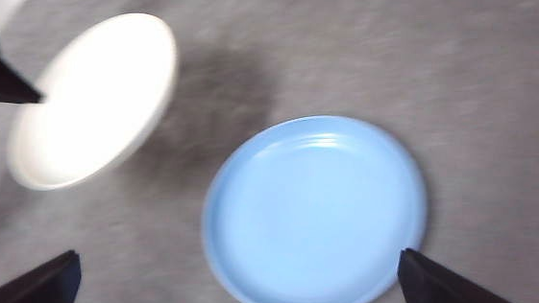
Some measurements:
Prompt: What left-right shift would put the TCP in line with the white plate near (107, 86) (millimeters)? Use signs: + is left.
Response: +135

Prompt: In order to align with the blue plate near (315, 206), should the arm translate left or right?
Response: right

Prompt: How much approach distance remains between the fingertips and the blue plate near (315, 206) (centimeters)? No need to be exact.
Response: 26

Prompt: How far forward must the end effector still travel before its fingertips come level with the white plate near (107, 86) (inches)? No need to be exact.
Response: 13

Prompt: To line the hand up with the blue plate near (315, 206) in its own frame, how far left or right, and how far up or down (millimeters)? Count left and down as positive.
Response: (-73, +119)

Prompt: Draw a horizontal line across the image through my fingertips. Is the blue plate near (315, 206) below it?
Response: no

